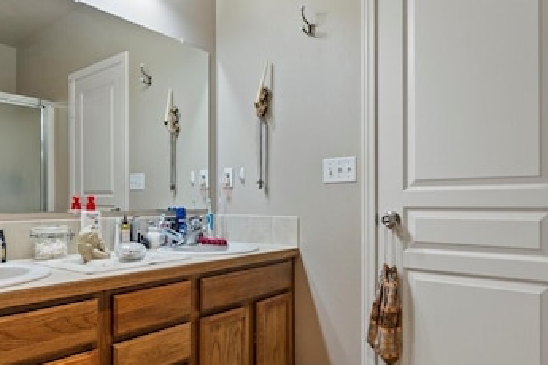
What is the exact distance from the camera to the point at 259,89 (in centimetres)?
224

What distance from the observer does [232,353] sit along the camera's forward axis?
5.55 feet

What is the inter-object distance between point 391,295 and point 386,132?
67 cm

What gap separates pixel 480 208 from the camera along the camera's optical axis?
5.50ft

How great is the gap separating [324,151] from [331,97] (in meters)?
0.24

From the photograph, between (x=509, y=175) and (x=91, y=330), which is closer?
(x=91, y=330)

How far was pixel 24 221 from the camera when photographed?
1538 mm

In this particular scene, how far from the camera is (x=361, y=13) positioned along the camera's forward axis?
6.49 feet

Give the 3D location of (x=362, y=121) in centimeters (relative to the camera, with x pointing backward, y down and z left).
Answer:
(-194, -26, -37)

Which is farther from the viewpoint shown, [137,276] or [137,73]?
[137,73]

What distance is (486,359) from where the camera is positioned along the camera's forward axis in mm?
1648

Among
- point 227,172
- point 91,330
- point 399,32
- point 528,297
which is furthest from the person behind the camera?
point 227,172

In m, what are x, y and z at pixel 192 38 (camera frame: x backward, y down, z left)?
(-2.34, -0.77, 0.45)

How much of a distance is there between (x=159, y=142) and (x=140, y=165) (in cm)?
18

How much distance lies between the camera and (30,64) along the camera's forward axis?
1627 mm

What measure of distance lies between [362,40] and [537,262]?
3.58 ft

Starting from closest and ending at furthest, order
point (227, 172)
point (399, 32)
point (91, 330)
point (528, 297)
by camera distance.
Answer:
point (91, 330) → point (528, 297) → point (399, 32) → point (227, 172)

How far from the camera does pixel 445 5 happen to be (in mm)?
1784

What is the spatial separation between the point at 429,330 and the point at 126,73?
1724 millimetres

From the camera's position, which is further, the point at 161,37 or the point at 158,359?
the point at 161,37

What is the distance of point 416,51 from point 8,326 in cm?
172

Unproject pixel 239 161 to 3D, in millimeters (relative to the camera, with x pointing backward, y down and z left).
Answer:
(-2308, -109, 199)

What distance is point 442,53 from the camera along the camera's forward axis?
1.78 metres
